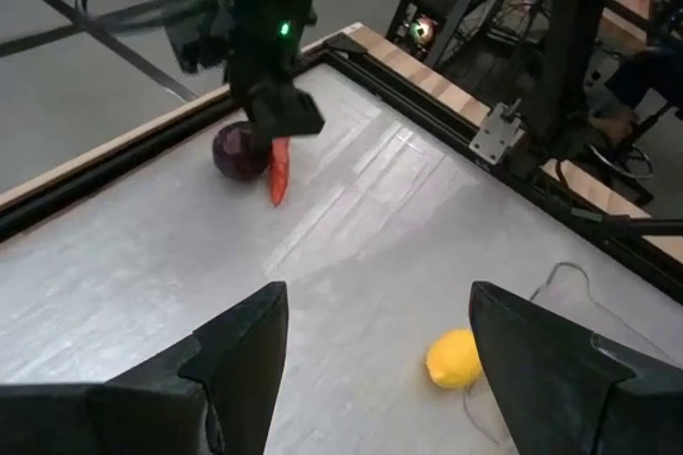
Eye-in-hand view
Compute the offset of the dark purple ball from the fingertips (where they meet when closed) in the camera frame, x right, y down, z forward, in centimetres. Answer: (-12.0, -9.8, 33.8)
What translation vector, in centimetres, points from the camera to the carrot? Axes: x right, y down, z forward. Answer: (-7.3, -8.7, 48.8)
